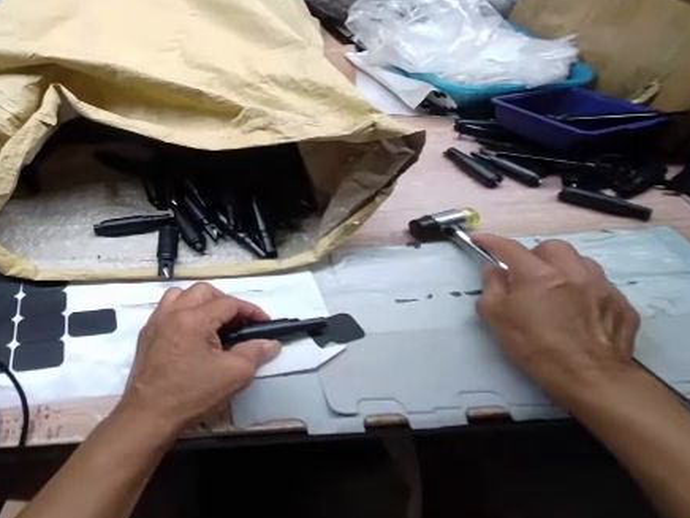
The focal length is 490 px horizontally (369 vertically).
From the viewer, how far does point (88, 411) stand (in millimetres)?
356

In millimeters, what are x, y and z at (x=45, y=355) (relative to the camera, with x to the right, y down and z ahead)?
(-227, 106, 368)

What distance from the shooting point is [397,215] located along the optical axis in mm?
540

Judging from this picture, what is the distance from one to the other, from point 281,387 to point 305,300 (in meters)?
0.090

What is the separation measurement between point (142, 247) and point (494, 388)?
0.969ft

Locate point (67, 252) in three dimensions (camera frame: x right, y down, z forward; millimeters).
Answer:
(-248, 2, 421)

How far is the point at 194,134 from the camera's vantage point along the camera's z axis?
38.7 cm

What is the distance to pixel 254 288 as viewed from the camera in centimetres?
44.3

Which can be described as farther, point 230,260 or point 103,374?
point 230,260

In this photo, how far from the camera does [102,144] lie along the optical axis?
0.509 m

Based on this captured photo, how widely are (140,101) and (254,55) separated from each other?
0.440 ft

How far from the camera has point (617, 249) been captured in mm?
556

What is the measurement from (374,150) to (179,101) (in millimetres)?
175

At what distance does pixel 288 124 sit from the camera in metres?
0.376

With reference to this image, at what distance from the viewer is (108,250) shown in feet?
1.425

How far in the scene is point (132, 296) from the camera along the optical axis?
412 millimetres

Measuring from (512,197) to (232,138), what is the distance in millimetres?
315

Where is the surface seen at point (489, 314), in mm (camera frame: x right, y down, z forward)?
(94, 46, 435)

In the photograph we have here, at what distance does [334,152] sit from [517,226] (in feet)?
0.643
